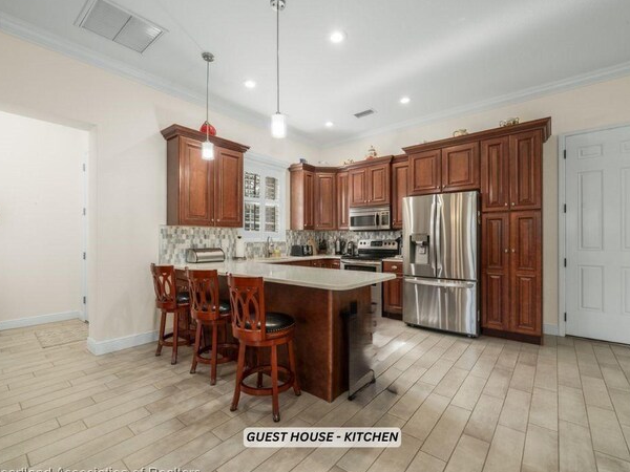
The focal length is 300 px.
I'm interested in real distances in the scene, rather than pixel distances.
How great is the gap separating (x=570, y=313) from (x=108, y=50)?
6318 millimetres

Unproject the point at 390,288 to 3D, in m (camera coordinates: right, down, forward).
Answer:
(1.21, 0.84, 4.69)

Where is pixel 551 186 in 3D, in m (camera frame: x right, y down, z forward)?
(3.14, -0.66, 3.84)

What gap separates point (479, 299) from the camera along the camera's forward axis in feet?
12.4

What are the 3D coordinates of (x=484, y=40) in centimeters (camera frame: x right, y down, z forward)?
(175, -202, 301)

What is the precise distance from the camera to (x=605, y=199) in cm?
353

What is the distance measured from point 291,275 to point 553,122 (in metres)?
4.05

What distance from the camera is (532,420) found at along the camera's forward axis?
79.8 inches

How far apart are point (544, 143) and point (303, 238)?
13.6 feet

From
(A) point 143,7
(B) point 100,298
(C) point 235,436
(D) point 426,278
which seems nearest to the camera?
(C) point 235,436

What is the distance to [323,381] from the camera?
91.5 inches

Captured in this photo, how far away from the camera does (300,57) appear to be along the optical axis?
10.9 ft

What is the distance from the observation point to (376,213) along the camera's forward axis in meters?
5.18

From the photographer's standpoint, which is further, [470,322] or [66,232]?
[66,232]

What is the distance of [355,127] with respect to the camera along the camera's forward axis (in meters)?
5.47

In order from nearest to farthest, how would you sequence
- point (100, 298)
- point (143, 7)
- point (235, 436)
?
point (235, 436), point (143, 7), point (100, 298)

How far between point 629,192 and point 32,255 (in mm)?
8020

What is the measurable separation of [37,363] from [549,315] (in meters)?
6.00

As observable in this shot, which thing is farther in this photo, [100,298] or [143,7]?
[100,298]

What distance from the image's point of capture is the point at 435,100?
14.3 ft

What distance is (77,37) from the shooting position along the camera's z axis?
10.1 ft

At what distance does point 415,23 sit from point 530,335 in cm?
367

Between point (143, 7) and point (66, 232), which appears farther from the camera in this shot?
point (66, 232)
